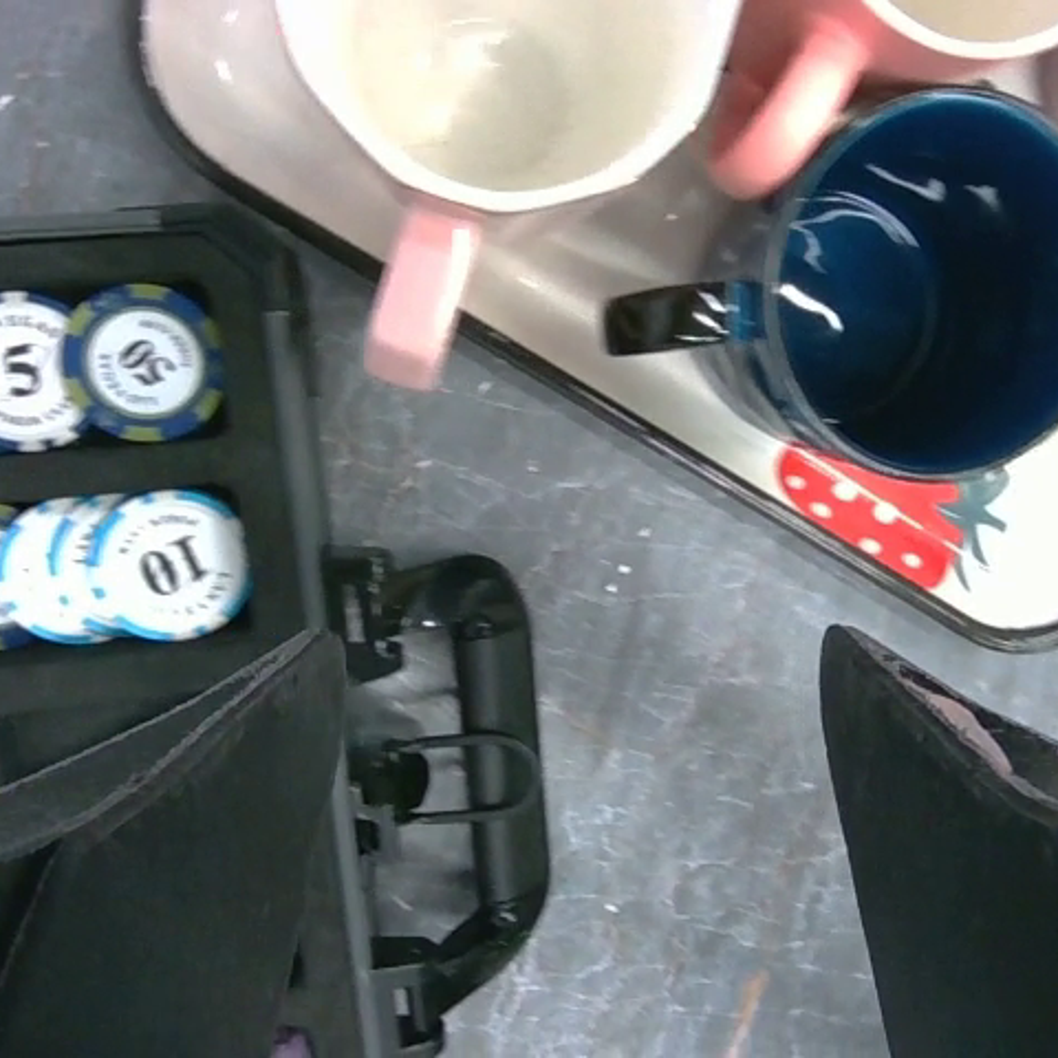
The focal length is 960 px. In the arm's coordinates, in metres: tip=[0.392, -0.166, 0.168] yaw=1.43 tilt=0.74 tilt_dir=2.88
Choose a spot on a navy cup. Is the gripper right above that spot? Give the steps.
Navy cup: at (902, 325)
Going straight down, the gripper lands at: (531, 515)
Offset right in the image ≈ 0.118 m
Offset up in the image ≈ 0.059 m
Image right, in the arm's axes = (cos(yaw), sin(yaw)) = (cos(1.43), sin(1.43)) = (0.140, 0.990)
Image up, in the arm's axes = (-sin(yaw), cos(yaw)) = (-0.990, 0.140)
Move = offset right × image right + offset up × image up = 0.118 × (0.140, 0.990) + 0.059 × (-0.990, 0.140) = (-0.042, 0.125) m
New position = tip + move = (0.392, -0.166) + (-0.042, 0.125) = (0.350, -0.041) m
Distance to move = √((-0.042)² + 0.125²) = 0.132 m
Lined up (within 0.02 m)? 0.132 ≥ 0.02, so no
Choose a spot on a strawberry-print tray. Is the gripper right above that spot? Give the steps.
Strawberry-print tray: at (1012, 549)
Going straight down, the gripper lands at: (531, 515)
Offset right in the image ≈ 0.165 m
Offset up in the image ≈ -0.016 m
Image right, in the arm's axes = (cos(yaw), sin(yaw)) = (cos(1.43), sin(1.43)) = (0.140, 0.990)
Image up, in the arm's axes = (-sin(yaw), cos(yaw)) = (-0.990, 0.140)
Move = offset right × image right + offset up × image up = 0.165 × (0.140, 0.990) + (-0.016) × (-0.990, 0.140) = (0.039, 0.161) m
New position = tip + move = (0.392, -0.166) + (0.039, 0.161) = (0.431, -0.005) m
Distance to move = √(0.039² + 0.161²) = 0.166 m
Lined up (within 0.02 m)? 0.166 ≥ 0.02, so no
